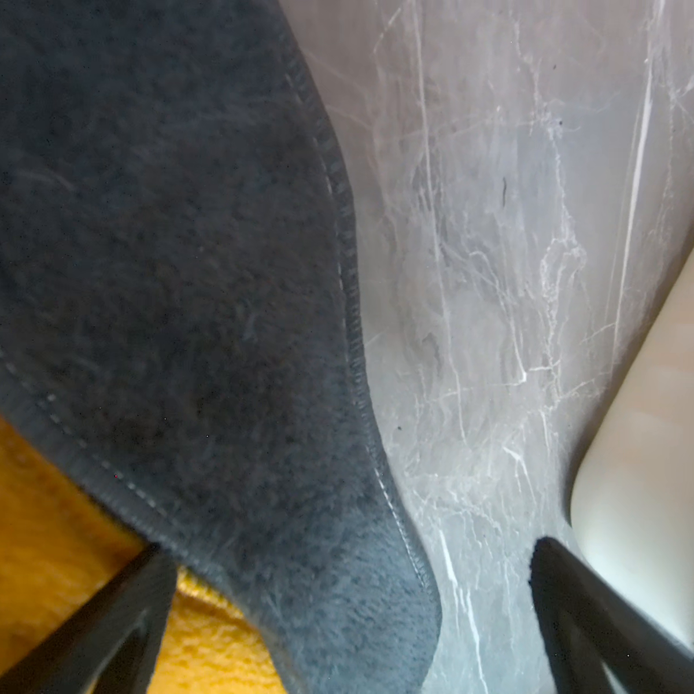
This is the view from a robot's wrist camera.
Question: Current distance from fingertips to the grey insole at x=143, y=270?
Answer: Something like 79 millimeters.

